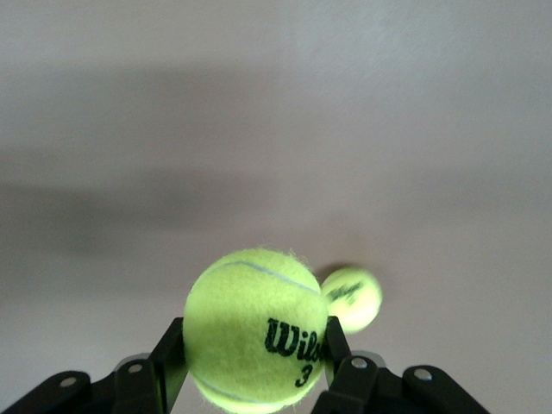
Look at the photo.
- What's the camera's distance to the fuzzy yellow-green tennis ball seen at (255, 338)?
a: 6.5 centimeters
b: 42.6 centimeters
c: 22.7 centimeters
d: 12.1 centimeters
- d
- What's the camera's distance to the spot at pixel (289, 328)?
a: 6.2 centimeters
b: 12.5 centimeters
c: 3.1 centimeters
- b
- What's the camera's distance to the spot at pixel (154, 147)?
a: 34.0 centimeters
b: 66.3 centimeters
c: 17.5 centimeters
d: 129.3 centimeters
- a
- What's the camera's distance to the spot at pixel (523, 144)?
a: 34.6 centimeters
b: 60.5 centimeters
c: 105.8 centimeters
- a
- What's the camera's distance to the spot at pixel (270, 297)?
a: 23.1 centimeters
b: 12.8 centimeters
- b
- What's the camera's distance to the spot at pixel (199, 326)?
a: 12.9 centimeters
b: 9.0 centimeters
- a
